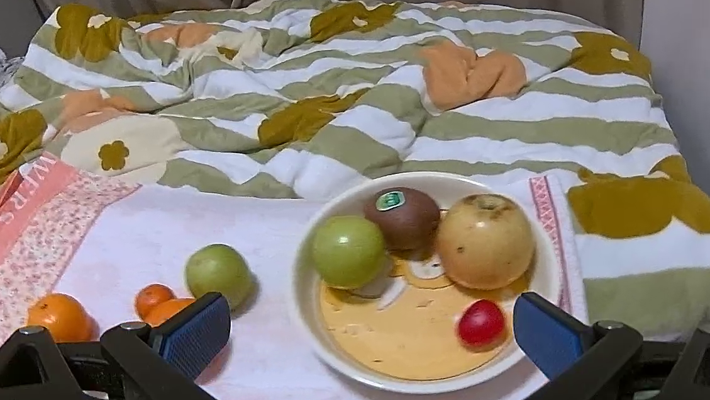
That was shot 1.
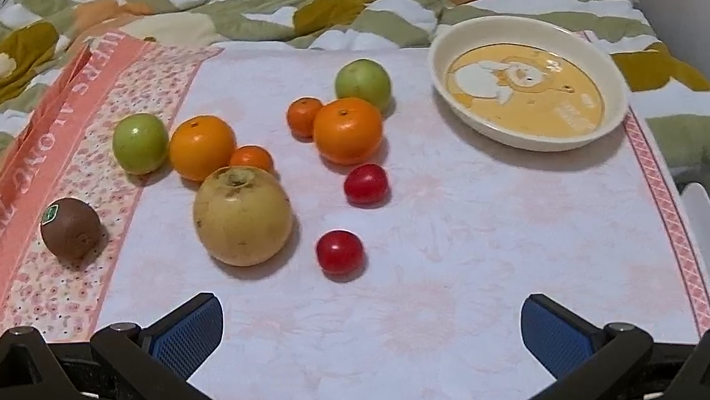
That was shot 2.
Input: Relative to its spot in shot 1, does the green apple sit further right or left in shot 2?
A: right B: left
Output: B
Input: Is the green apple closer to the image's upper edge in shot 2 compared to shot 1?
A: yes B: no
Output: A
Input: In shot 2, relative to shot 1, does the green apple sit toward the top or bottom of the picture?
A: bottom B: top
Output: B
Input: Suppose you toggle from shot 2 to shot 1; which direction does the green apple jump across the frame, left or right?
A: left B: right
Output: B
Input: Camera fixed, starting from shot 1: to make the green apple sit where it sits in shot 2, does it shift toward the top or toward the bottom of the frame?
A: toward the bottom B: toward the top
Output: B
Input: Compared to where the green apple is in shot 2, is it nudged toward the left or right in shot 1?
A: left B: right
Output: B
